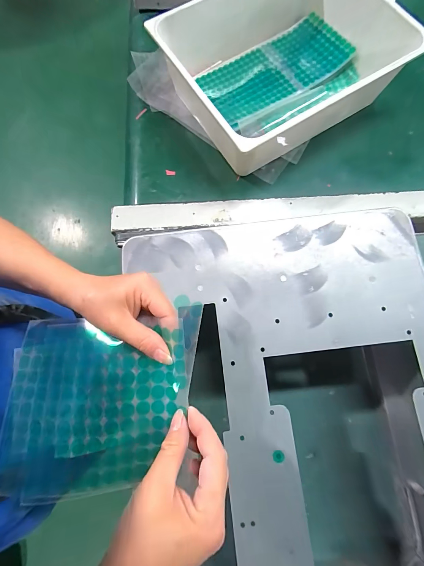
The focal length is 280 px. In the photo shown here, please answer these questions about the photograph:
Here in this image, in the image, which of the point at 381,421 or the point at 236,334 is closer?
the point at 236,334

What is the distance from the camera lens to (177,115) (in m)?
0.500

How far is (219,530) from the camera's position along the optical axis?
19.1 centimetres

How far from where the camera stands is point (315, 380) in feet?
1.433

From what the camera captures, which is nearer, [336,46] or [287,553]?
[287,553]

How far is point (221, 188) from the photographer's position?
1.571 feet

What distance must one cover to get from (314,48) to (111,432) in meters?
0.700

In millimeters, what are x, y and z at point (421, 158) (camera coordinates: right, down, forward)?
(372, -223, 486)

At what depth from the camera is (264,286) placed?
325 mm

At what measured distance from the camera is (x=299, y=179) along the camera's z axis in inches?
18.93

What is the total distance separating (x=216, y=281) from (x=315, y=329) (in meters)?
0.122

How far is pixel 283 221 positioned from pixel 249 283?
86 mm

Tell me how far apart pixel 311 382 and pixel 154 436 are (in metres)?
0.268

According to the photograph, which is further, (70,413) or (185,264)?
(185,264)

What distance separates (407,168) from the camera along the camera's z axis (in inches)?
19.12

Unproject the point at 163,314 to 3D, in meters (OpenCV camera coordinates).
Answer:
(-0.042, 0.025, 0.242)

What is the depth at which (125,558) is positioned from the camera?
18.2cm

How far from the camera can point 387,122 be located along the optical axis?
0.516 meters

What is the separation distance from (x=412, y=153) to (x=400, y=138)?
1.45 inches

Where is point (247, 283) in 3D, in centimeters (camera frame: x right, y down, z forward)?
(4.0, -0.3, 32.5)

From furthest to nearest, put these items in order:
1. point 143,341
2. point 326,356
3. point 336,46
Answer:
point 336,46
point 326,356
point 143,341

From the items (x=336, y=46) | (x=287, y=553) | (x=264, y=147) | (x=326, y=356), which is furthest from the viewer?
(x=336, y=46)

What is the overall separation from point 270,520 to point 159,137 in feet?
1.870
